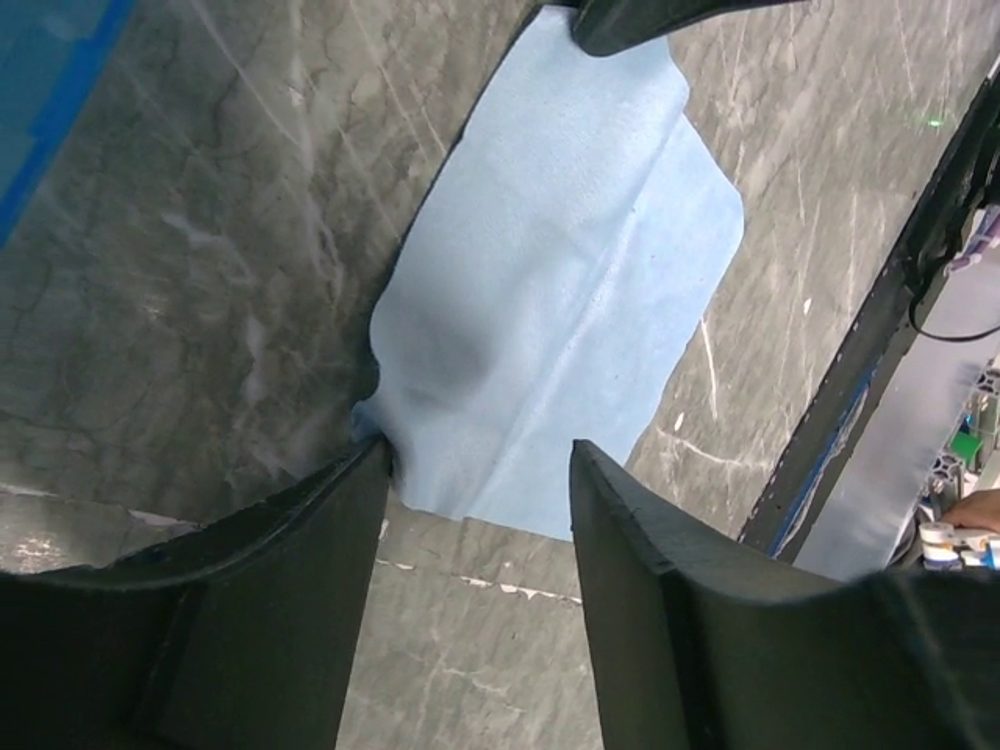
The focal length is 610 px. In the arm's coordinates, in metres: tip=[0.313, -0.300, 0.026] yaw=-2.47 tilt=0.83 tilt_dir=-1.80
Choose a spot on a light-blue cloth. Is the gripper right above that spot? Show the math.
Light-blue cloth: at (578, 230)
Going straight down, the gripper lands at: (432, 425)
Error right in the picture ≈ 0.050 m
Error up in the picture ≈ 0.046 m
Picture right, in the arm's axes = (cos(yaw), sin(yaw)) = (cos(-2.47), sin(-2.47)) = (-0.783, -0.622)
Picture up, in the arm's axes = (-sin(yaw), cos(yaw)) = (0.622, -0.783)
Move = error right × picture right + error up × picture up = 0.050 × (-0.783, -0.622) + 0.046 × (0.622, -0.783) = (-0.011, -0.067) m
Goal = tip + move = (0.313, -0.300) + (-0.011, -0.067) = (0.302, -0.367) m
Length of the move = √((-0.011)² + (-0.067)²) = 0.068 m
Lined up (within 0.02 m)? 0.068 ≥ 0.02, so no
